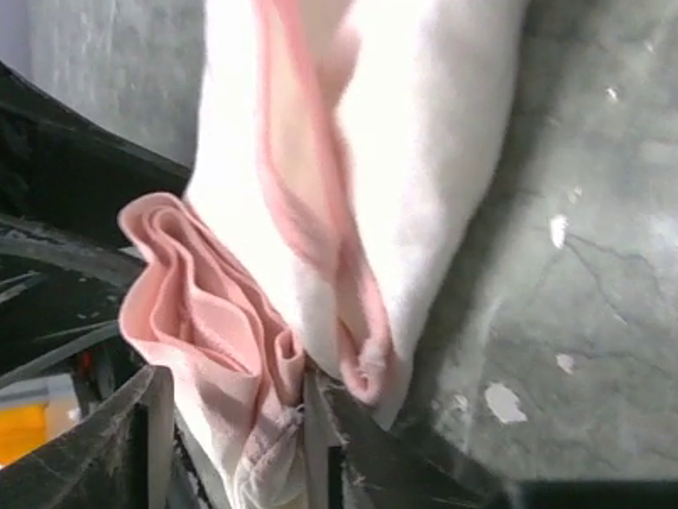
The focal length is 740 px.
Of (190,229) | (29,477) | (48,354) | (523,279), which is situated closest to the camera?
(29,477)

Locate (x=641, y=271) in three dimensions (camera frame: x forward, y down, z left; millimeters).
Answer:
(90, 2, -35)

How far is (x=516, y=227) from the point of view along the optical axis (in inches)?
4.26

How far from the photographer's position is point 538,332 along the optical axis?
0.348ft

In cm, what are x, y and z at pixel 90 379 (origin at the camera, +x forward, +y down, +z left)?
(41.2, 7.3, 14.5)

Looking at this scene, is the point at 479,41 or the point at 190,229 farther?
the point at 190,229

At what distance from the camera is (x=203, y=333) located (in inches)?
6.03

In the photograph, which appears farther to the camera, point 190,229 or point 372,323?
point 190,229

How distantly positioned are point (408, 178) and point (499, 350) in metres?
0.030

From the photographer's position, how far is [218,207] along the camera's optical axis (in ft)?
0.499

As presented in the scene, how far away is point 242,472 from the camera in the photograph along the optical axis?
14.7cm

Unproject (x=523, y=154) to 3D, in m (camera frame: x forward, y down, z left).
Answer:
(0.106, -0.014, -0.025)

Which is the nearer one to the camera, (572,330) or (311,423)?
(572,330)

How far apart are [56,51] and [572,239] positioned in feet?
1.476

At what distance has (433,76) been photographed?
0.332 feet

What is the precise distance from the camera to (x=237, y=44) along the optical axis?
0.131m

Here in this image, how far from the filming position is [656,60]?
8.6 centimetres

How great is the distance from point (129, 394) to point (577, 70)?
88mm

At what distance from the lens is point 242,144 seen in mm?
136

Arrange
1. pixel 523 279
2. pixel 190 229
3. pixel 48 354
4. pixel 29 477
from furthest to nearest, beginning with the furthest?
pixel 48 354 → pixel 190 229 → pixel 523 279 → pixel 29 477

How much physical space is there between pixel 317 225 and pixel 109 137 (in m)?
0.098

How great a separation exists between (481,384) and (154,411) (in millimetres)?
56

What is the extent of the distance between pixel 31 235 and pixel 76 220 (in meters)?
0.033
